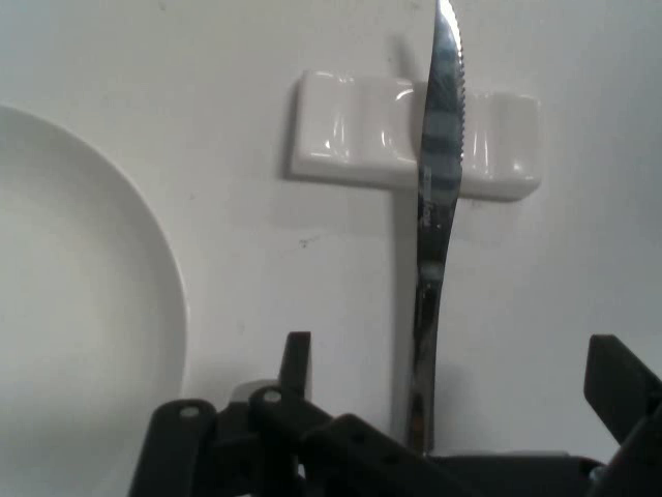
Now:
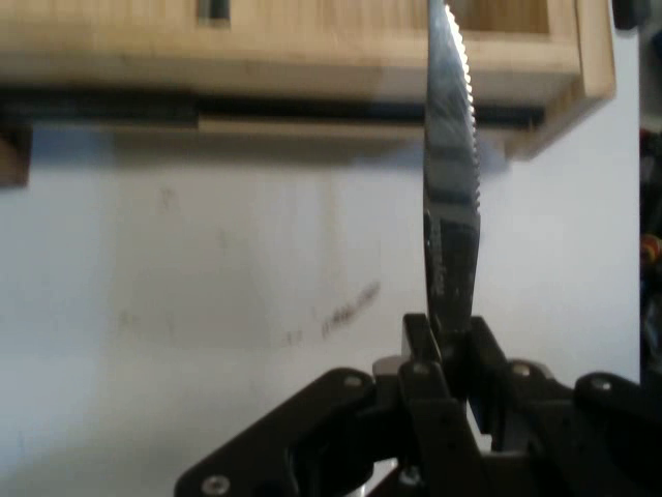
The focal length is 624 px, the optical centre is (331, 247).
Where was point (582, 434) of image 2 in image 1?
on the gripper
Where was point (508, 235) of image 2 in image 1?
out of view
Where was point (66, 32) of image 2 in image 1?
out of view
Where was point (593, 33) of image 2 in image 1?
out of view
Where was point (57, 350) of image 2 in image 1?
out of view
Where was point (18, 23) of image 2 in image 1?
out of view
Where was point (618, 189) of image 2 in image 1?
out of view
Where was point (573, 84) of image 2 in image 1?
out of view
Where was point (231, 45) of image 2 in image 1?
out of view
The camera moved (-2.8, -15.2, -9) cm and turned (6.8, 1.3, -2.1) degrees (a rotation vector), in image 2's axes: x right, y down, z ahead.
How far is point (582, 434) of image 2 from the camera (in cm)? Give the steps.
Same point in image 1: it moves with the camera, so can't triangulate
Depth by eye ≈ 10.6 cm
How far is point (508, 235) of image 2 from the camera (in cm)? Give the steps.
Same point in image 1: out of view, so can't triangulate
Depth by eye ≈ 38.5 cm
